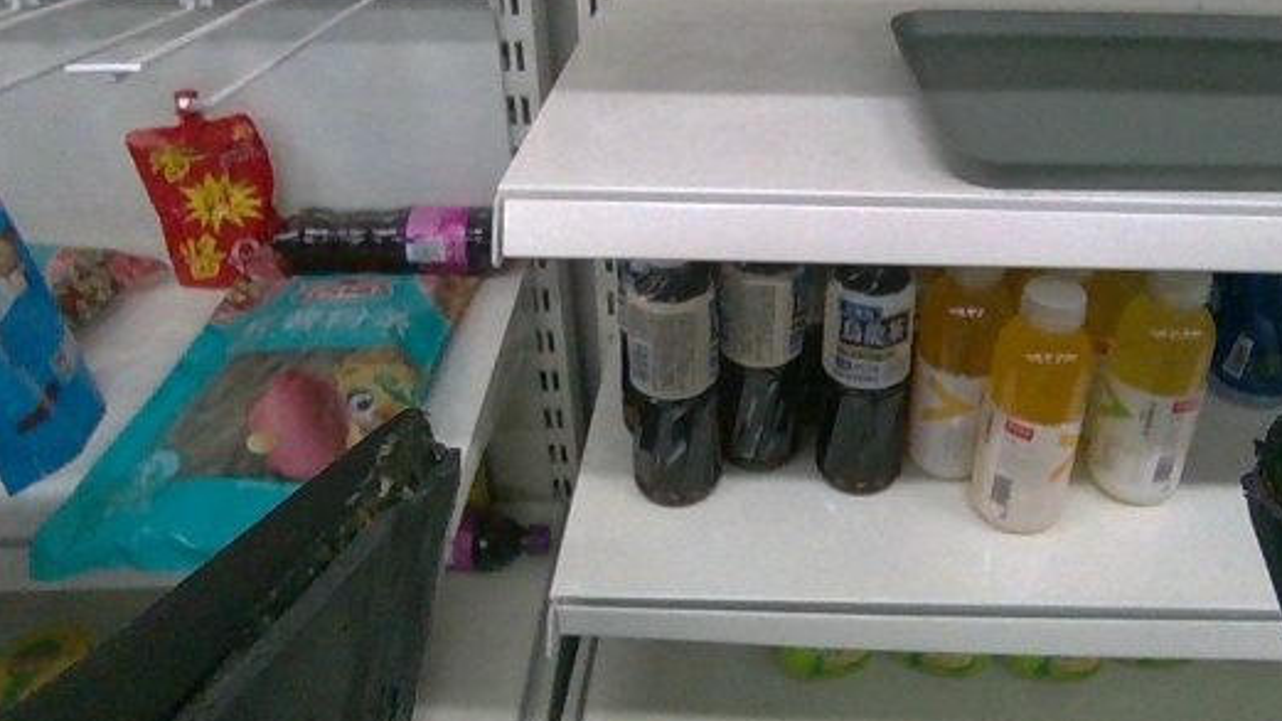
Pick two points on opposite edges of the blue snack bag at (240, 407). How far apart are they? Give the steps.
Physical size ≈ 32.8 cm
Edges: (33, 562), (418, 276)
Apparent size = √((418 − 33)² + (562 − 276)²) = 480 px
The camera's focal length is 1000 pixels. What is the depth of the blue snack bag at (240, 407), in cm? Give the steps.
Depth = focal length × physical size ÷ apparent size = 1000 × 32.8 ÷ 480 = 68.3 cm
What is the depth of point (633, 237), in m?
0.493
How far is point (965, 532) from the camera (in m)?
0.694
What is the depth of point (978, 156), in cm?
49.1
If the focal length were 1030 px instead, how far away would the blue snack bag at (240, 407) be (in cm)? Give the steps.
Depth = focal length × physical size ÷ apparent size = 1030 × 32.8 ÷ 480 = 70.4 cm
